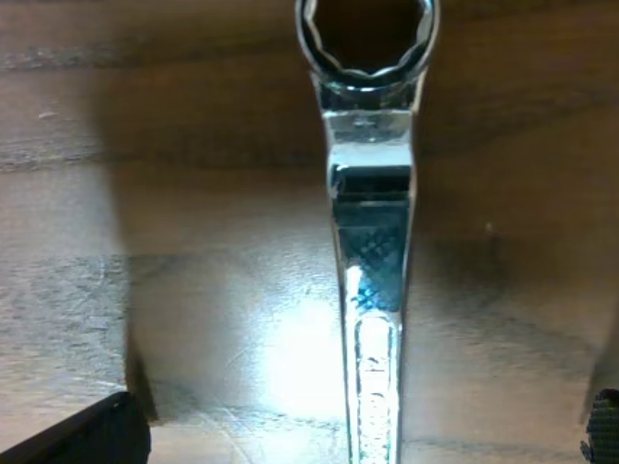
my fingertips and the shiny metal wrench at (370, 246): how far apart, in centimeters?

4.2

